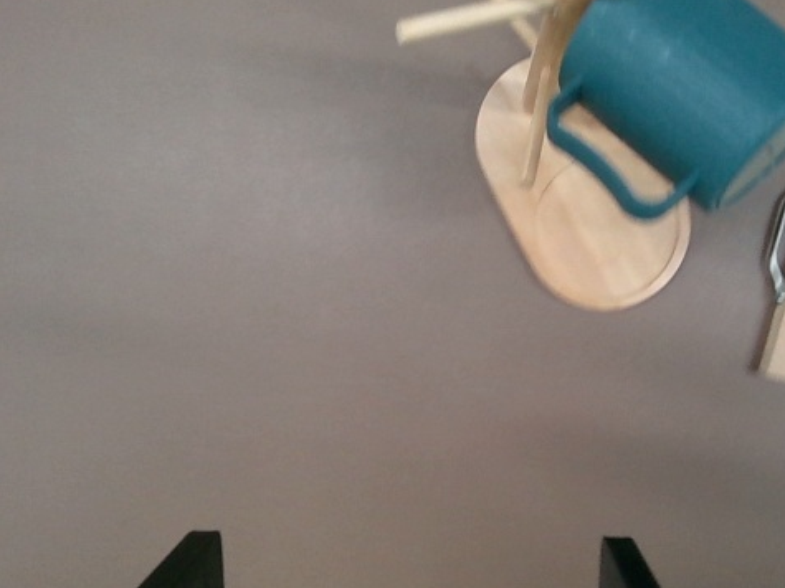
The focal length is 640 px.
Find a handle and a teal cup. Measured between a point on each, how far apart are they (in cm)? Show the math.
Handle: pixel (570, 142), depth ≈ 29.8 cm
Teal cup: pixel (709, 91), depth ≈ 26.6 cm
Difference across the image ≈ 5.4 cm
Depth difference = 29.8 - 26.6 = 3.2 cm
Distance = sqrt(difference across the image^2 + depth difference^2) = sqrt(5.4^2 + 3.2^2) = 6.3 cm
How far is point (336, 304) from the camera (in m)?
0.562
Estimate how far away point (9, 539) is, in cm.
60.2
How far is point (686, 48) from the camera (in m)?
0.269
